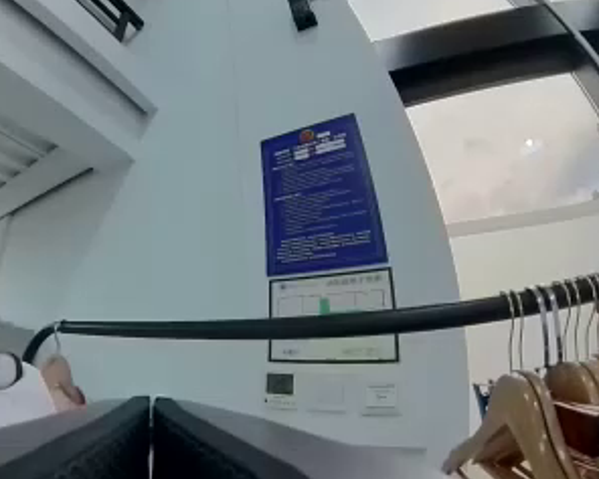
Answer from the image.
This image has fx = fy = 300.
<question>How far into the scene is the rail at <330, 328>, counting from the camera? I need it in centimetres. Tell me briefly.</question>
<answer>The rail at <330, 328> is at a depth of 32.8 cm.</answer>
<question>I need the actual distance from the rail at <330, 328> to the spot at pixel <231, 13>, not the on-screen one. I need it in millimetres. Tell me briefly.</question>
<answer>The rail at <330, 328> and the spot at pixel <231, 13> are 1647 mm apart.</answer>
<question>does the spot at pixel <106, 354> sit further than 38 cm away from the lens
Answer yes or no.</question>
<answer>yes</answer>
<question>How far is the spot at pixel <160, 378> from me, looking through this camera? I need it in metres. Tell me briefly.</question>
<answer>The spot at pixel <160, 378> is at a depth of 0.785 m.</answer>
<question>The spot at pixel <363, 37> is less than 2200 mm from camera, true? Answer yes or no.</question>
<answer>yes</answer>
